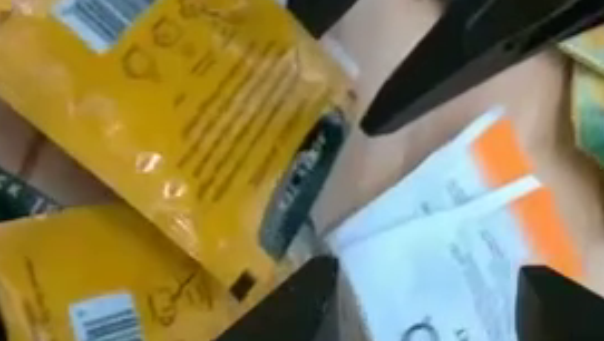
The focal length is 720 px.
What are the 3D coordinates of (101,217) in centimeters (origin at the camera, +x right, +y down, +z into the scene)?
(-3.6, 0.8, 13.4)

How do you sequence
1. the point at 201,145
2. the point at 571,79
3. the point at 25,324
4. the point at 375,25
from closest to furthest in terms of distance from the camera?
the point at 25,324 < the point at 201,145 < the point at 375,25 < the point at 571,79

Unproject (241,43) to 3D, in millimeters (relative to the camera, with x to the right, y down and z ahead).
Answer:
(-13, -28, 161)

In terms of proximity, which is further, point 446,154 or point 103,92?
point 446,154

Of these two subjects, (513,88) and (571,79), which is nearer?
(513,88)

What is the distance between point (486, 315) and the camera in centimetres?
18.4

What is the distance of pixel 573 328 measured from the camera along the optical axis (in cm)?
8.1

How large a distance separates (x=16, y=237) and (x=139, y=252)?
0.070 ft

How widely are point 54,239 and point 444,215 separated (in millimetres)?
99

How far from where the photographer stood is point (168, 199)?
5.56 inches

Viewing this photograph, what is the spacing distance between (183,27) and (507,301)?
0.109 metres

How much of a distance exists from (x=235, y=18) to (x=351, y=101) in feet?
0.120

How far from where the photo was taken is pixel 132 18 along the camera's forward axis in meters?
0.147

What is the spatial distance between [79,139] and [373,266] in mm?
72

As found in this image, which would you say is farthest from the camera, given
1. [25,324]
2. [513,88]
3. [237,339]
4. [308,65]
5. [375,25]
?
[513,88]

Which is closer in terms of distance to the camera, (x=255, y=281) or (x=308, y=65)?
(x=255, y=281)

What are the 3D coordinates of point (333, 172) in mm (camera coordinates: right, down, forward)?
(8, 1, 171)

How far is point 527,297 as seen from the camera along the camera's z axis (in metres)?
0.098

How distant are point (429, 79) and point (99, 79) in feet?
0.216

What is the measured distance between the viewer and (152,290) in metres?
0.136

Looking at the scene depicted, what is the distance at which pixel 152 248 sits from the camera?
138 millimetres

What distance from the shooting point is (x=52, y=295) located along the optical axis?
0.409 feet

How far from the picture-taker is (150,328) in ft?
0.437
